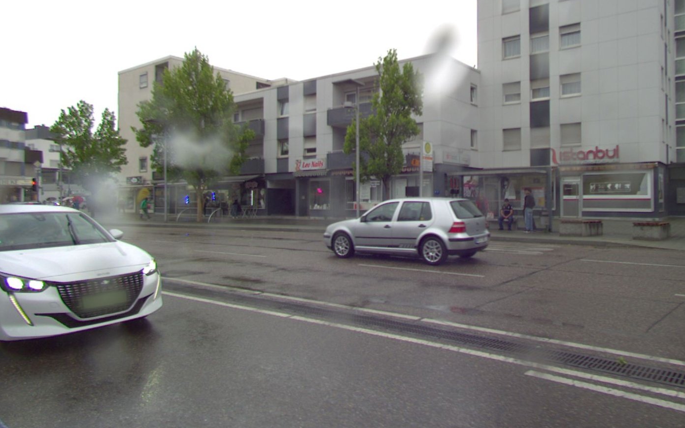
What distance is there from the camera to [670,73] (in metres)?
27.8

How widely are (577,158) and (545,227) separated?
9.19 meters

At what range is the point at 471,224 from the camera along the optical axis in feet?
31.8

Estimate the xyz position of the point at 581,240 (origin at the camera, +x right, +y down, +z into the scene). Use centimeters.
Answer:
(674, 74, 1338)

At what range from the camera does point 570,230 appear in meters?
15.8

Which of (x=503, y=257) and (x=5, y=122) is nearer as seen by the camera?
(x=503, y=257)

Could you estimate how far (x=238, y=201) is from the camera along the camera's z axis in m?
39.5

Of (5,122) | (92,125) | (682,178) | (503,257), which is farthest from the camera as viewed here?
(5,122)

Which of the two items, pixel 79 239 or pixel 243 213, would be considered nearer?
pixel 79 239

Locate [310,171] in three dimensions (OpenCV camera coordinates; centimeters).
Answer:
(-207, -280, 3307)

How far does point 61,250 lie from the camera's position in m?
6.15

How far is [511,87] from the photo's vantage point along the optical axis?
94.6 feet

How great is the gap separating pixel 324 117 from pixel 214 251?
64.4 ft

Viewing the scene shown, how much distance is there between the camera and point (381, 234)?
1108 cm

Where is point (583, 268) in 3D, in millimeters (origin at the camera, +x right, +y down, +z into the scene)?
(4636, 1022, 9163)

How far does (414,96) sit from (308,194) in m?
14.0

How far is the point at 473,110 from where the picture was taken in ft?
97.5

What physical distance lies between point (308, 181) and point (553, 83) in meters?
17.2

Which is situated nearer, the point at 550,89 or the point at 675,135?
the point at 550,89

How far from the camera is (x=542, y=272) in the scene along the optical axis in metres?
8.96

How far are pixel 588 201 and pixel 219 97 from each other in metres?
23.4

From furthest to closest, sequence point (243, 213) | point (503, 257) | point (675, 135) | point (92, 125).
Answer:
point (92, 125) > point (243, 213) > point (675, 135) > point (503, 257)

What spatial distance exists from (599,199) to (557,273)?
785 inches
